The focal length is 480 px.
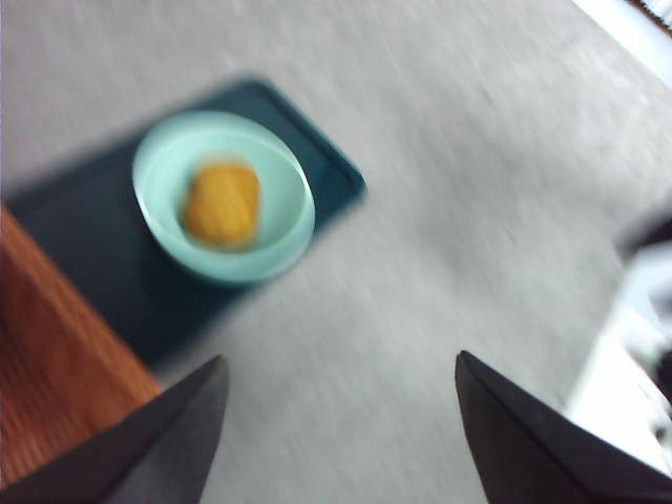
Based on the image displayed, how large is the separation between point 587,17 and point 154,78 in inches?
28.39

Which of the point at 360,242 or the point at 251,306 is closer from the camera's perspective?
the point at 251,306

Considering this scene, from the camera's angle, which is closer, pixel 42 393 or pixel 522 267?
pixel 42 393

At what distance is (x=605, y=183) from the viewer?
599 mm

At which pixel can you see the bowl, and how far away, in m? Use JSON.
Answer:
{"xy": [159, 210], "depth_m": 0.347}

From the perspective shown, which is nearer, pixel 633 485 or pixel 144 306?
pixel 633 485

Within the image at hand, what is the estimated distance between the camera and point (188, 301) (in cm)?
35.2

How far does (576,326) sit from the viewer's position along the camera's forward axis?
0.47m

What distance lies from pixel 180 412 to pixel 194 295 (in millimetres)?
275

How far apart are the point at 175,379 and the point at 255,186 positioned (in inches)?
6.00

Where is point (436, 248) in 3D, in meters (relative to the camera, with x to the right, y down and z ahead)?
(0.089, -0.004, 0.459)

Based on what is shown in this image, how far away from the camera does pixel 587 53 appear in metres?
0.74

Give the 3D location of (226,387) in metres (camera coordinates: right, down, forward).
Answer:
(-0.030, 0.035, 0.122)

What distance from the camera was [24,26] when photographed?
1.358ft

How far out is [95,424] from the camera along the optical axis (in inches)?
11.35

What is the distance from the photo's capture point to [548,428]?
0.274 ft

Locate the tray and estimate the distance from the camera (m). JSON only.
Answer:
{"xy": [327, 169], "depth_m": 0.455}

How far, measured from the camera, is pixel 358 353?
0.38m

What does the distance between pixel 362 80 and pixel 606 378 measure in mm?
394
